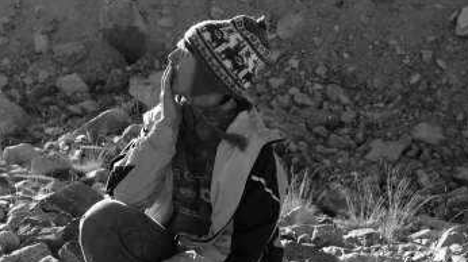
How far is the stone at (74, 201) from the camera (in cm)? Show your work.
Endpoints: (38, 205), (102, 197)
True size: about 33.9 cm
Size in pixels = sqrt((102 - 38)^2 + (205 - 197)^2) = 64 px
Focal length: about 840 px
Distance from the camera = focal length * true size / size in pixels = 840 * 33.9 / 64 = 444.9 cm
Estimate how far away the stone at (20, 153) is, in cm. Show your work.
Endpoints: (2, 151), (37, 155)
True size: about 25.8 cm
Size in pixels = sqrt((37 - 2)^2 + (155 - 151)^2) = 35 px
Distance from the camera = focal length * true size / size in pixels = 840 * 25.8 / 35 = 619.2 cm
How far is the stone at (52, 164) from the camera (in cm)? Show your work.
Endpoints: (29, 165), (70, 165)
True size: about 28.4 cm
Size in pixels = 70 - 29 = 41 px
Distance from the camera = focal length * true size / size in pixels = 840 * 28.4 / 41 = 581.9 cm
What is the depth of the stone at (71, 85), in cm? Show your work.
Endpoints: (55, 86), (88, 86)
True size: about 31.0 cm
Size in pixels = 88 - 55 = 33 px
Distance from the camera = focal length * true size / size in pixels = 840 * 31.0 / 33 = 789.1 cm
